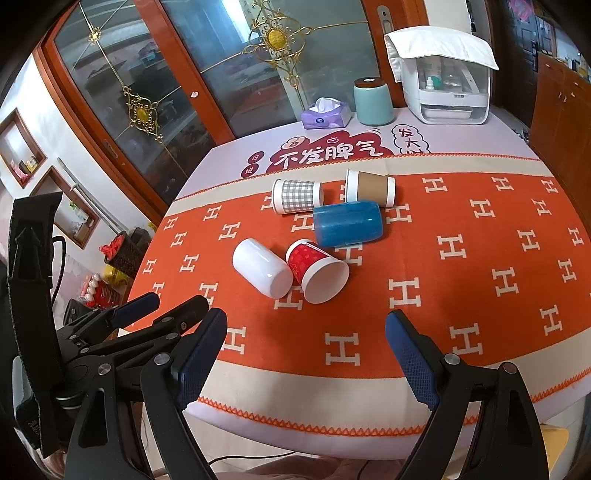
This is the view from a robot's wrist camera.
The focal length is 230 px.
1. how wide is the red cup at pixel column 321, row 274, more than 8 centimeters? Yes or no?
No.
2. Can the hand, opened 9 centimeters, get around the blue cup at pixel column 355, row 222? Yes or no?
Yes.
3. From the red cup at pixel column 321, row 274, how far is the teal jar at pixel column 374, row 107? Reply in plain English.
The distance separating the red cup at pixel column 321, row 274 and the teal jar at pixel column 374, row 107 is roughly 53.3 centimeters.
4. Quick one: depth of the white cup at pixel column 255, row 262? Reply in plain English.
The white cup at pixel column 255, row 262 appears at a camera distance of 33.7 centimeters.
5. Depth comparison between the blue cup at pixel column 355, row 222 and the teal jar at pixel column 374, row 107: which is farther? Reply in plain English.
Of the two, the blue cup at pixel column 355, row 222 and the teal jar at pixel column 374, row 107, the farther is the teal jar.
